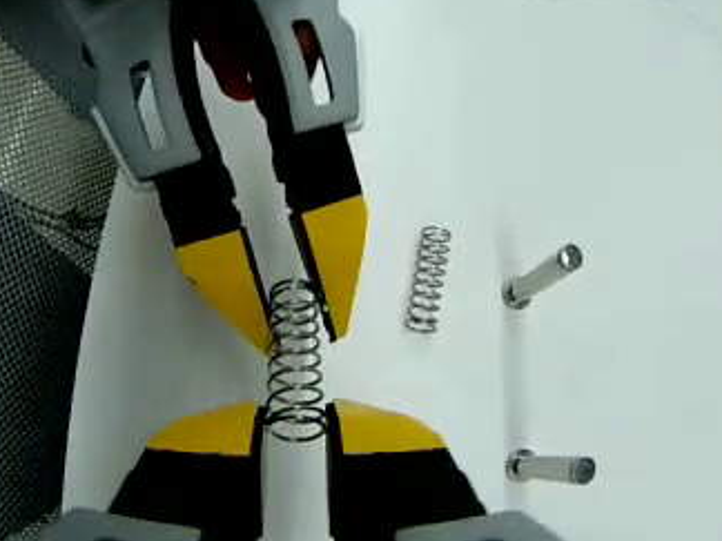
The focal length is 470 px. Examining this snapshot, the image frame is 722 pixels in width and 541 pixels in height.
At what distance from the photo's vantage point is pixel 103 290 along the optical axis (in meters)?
0.21

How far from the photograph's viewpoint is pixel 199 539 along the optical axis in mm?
56

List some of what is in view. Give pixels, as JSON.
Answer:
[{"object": "spring", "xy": [295, 357]}]

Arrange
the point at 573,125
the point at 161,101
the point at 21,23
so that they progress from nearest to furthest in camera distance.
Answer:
the point at 161,101
the point at 21,23
the point at 573,125

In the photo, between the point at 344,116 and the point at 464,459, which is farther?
the point at 464,459

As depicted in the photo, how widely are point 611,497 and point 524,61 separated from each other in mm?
292

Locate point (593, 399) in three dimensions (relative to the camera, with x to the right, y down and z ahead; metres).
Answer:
(0.129, 0.076, 0.231)

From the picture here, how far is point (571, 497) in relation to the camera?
213mm

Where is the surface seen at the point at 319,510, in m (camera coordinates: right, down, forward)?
(-0.015, 0.113, 0.198)

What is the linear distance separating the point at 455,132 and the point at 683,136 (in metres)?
0.21

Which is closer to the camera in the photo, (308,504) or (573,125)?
(308,504)

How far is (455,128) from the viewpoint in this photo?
273 millimetres

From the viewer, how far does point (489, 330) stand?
0.776 ft

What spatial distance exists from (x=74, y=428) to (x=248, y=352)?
97 millimetres

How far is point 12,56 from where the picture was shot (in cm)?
18.2

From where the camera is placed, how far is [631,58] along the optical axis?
1.065 feet

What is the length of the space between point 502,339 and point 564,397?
5.0 centimetres

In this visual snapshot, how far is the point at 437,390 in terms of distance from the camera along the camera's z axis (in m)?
0.22
